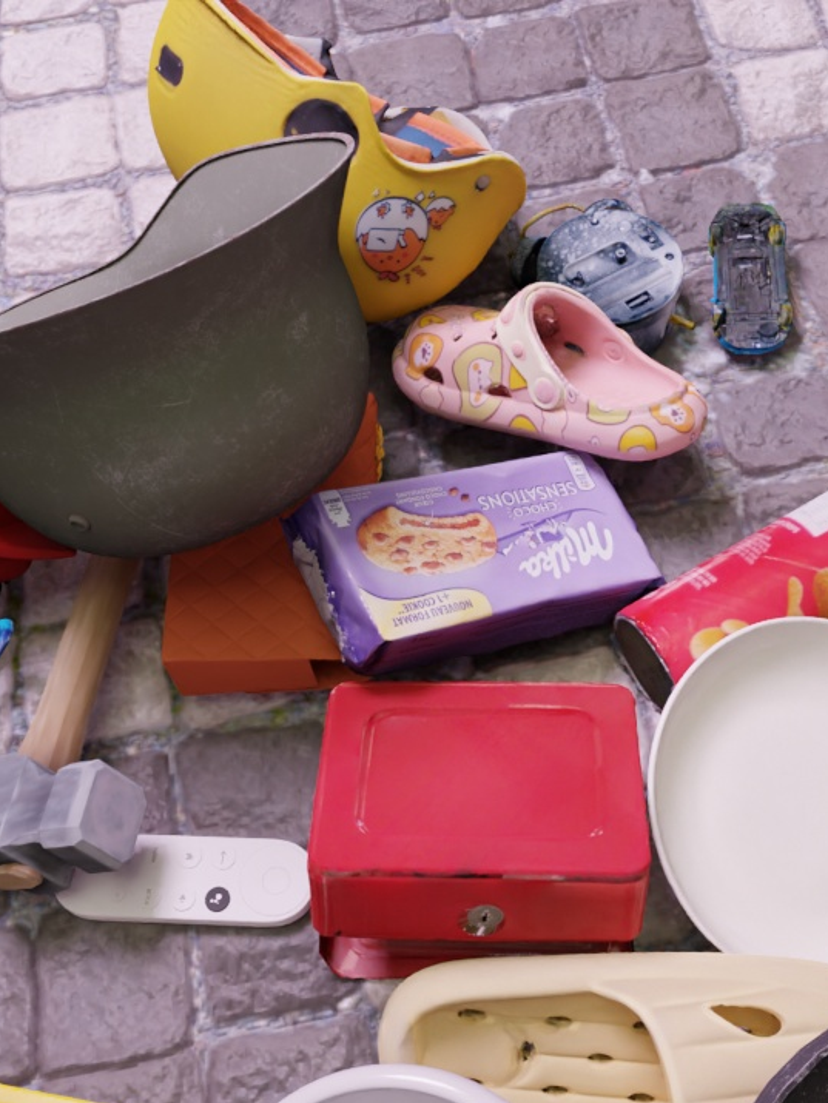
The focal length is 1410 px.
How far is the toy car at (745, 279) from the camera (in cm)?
87.2
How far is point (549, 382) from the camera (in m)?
0.760
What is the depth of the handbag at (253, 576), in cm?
78.7
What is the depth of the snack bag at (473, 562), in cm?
74.7
